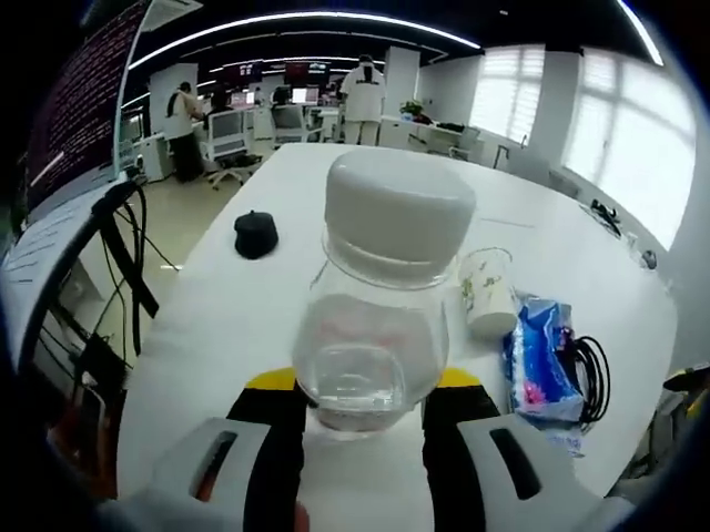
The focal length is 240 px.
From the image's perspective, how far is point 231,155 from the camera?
2081mm

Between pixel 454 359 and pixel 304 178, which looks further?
pixel 304 178

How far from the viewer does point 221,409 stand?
0.139 m

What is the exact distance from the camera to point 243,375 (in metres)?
0.168

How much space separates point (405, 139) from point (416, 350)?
3342mm

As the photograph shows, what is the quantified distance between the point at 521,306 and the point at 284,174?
56.1cm

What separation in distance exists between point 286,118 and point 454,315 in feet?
8.484

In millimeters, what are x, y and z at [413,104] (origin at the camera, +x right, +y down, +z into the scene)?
(783, -2487, 2998)

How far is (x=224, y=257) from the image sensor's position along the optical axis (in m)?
0.279

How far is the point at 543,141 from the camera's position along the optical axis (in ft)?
7.101

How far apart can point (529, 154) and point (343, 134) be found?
209.5cm

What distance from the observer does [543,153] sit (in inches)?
87.18

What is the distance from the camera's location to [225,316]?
0.211 meters

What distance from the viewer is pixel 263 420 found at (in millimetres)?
62

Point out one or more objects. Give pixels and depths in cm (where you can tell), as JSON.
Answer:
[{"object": "clear jar", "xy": [384, 316]}, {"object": "blue packet", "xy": [541, 371], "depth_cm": 16.2}, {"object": "paper cup", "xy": [487, 290], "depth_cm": 20.8}, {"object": "coiled black cable", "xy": [587, 371]}]

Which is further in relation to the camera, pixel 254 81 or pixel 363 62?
pixel 254 81

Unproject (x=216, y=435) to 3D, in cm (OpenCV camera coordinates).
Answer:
(-4.5, 5.3, 4.7)

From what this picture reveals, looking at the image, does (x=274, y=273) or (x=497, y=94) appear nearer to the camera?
(x=274, y=273)
